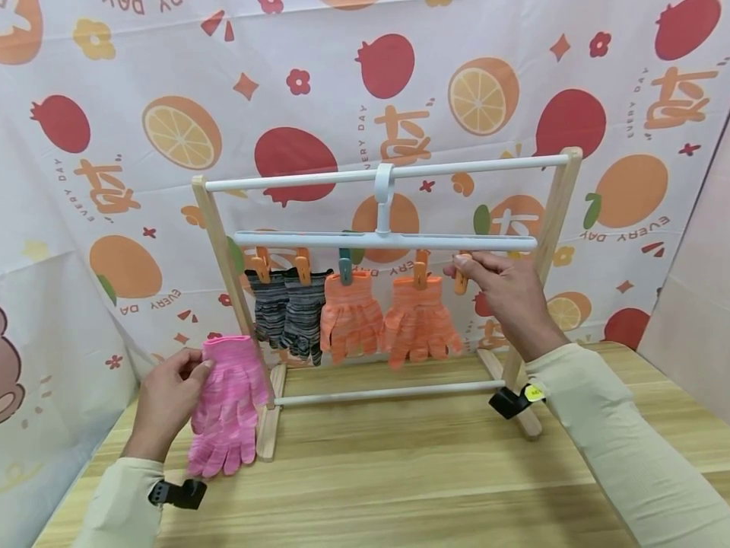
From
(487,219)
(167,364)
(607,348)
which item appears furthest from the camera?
(607,348)

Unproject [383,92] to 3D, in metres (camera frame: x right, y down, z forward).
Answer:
(0.024, -0.266, 0.474)

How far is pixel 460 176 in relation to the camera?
0.551 metres

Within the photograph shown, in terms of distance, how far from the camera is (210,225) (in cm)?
41.0

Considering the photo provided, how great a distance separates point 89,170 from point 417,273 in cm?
48.4

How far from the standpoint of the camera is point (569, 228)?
2.166 ft

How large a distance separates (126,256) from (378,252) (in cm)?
40.9

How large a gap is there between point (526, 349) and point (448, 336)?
166 millimetres

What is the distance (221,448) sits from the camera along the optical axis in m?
0.555

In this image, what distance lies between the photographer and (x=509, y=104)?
20.03 inches

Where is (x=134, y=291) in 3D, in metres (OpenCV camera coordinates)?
(-0.392, 0.033, 0.589)

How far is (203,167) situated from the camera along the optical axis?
493 mm

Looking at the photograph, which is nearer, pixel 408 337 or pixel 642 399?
pixel 408 337

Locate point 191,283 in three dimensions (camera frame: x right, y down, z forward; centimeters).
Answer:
(-29.4, 1.8, 59.2)

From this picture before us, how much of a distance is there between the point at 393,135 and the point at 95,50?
383mm

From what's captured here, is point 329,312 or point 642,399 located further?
point 642,399

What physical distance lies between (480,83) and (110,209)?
56.3 cm

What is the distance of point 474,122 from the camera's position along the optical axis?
0.513m

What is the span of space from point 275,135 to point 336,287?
0.243 meters

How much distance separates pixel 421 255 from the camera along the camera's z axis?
462 millimetres

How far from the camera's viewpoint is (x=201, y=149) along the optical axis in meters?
0.481

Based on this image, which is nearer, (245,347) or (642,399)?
(245,347)

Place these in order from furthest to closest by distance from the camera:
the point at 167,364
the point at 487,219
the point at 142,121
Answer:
the point at 487,219, the point at 142,121, the point at 167,364
